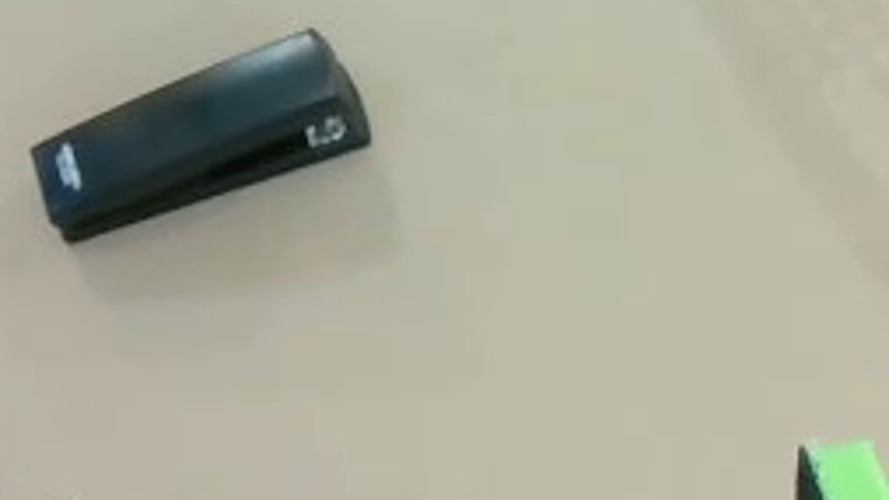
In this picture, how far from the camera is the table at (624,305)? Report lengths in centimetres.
Estimated at 45.0 centimetres.
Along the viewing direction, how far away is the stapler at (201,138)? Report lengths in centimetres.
Its depth is about 43.1 centimetres.
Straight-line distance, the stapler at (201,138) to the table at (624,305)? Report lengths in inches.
That's roughly 6.4 inches.
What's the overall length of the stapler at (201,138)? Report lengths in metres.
About 0.115 metres.
